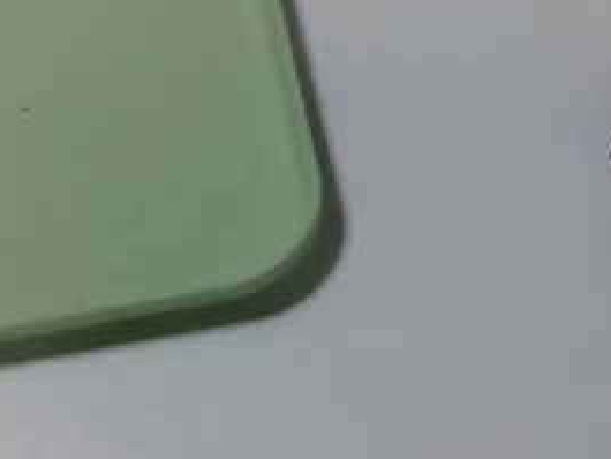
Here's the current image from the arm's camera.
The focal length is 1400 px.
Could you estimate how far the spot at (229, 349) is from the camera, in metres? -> About 0.410 m from the camera.
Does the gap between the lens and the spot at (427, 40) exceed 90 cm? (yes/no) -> No
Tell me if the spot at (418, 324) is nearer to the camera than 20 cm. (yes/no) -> No
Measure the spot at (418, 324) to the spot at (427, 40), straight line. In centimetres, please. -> roughly 10.8 cm
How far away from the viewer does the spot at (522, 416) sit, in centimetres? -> Approximately 39.2 cm.
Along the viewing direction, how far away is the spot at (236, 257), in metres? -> Its depth is about 0.424 m.
